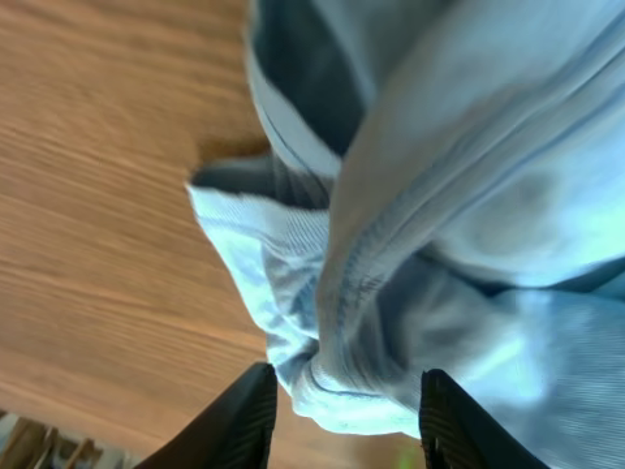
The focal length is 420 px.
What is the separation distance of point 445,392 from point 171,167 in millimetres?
131

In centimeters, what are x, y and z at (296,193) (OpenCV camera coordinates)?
(-0.5, -1.3, 13.6)

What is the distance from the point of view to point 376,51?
0.11 meters

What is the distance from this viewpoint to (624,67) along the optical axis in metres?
0.08

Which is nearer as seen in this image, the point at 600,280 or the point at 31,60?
the point at 600,280

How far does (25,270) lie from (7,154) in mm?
86

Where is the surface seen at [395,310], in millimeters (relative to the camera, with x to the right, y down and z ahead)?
(26, 24, 131)

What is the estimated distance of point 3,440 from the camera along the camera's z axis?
1876 millimetres

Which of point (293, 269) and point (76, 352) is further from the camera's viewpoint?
point (76, 352)

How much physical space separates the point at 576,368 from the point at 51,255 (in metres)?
0.24

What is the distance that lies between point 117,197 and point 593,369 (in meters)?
0.19

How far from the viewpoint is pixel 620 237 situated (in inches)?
4.20

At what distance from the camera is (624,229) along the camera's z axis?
0.344ft

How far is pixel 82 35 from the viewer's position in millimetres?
142

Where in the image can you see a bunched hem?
[322, 313]

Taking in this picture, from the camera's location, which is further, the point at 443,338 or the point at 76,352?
the point at 76,352

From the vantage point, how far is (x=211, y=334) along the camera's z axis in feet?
0.78

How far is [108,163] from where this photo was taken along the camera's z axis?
0.17 meters
